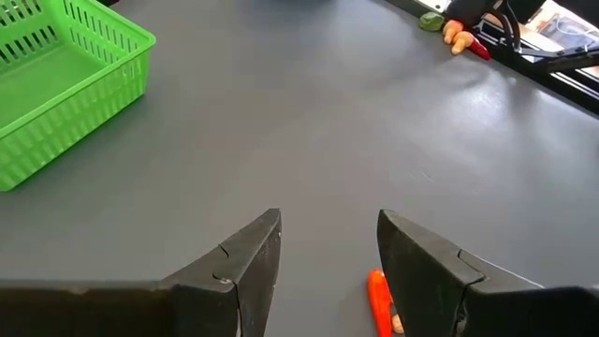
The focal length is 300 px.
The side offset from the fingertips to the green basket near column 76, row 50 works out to 21 centimetres left.
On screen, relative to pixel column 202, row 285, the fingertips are higher.
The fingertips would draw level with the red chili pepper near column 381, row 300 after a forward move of 8 centimetres.
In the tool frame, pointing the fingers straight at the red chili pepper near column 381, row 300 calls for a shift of 5 centimetres right and 11 centimetres down.
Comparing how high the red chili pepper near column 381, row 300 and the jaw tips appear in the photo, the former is lower.
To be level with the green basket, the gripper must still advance 19 centimetres.
